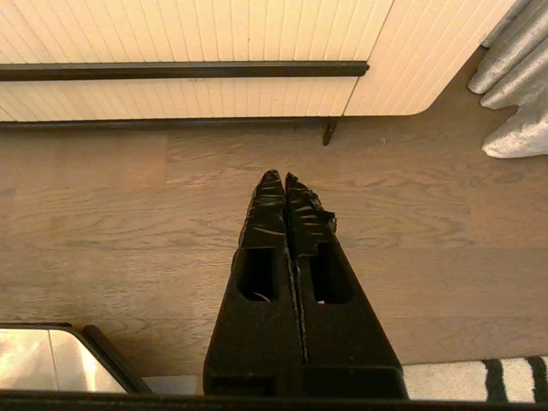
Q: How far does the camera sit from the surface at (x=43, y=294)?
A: 65.8 cm
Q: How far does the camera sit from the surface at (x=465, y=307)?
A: 68.4 cm
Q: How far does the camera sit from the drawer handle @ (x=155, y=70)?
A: 51.0 cm
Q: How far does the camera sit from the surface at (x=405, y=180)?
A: 76.6 cm
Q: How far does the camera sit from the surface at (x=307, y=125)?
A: 80.6 cm
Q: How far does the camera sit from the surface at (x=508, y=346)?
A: 66.3 cm
